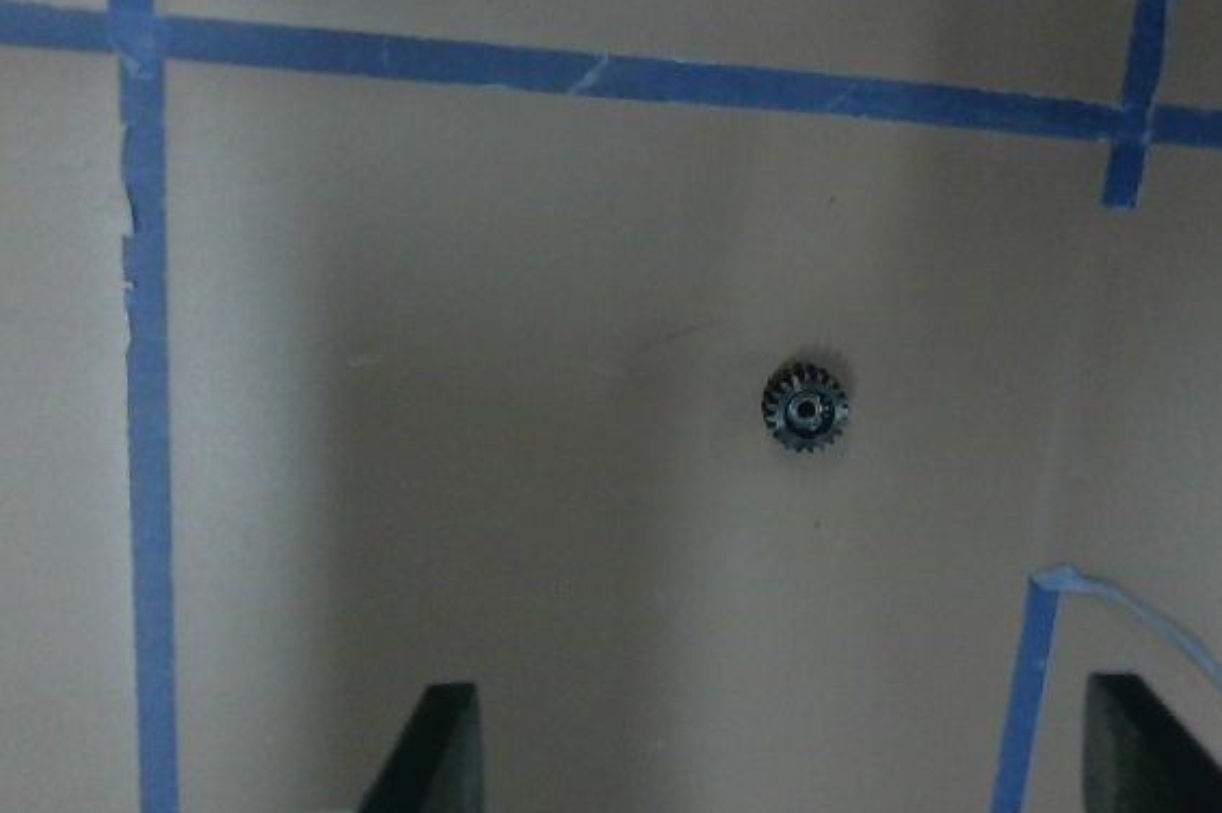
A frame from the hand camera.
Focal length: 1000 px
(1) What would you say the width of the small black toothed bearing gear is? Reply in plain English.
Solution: Looks like 2 centimetres.
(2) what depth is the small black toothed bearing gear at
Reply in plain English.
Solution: About 26 centimetres from the camera.
